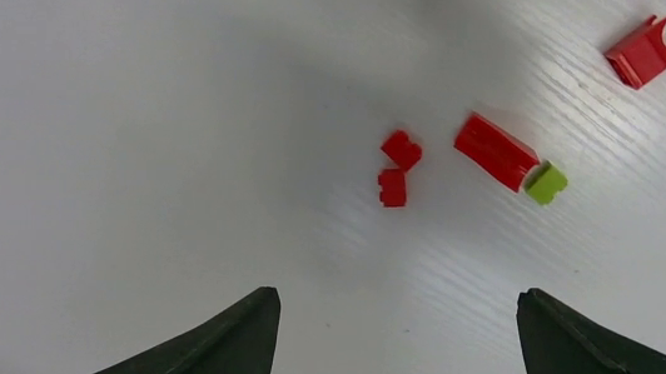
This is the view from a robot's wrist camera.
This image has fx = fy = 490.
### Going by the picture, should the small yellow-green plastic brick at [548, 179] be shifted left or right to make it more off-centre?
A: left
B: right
B

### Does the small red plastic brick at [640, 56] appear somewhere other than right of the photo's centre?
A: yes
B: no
B

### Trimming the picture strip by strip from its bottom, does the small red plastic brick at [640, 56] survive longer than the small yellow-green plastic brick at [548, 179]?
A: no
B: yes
B

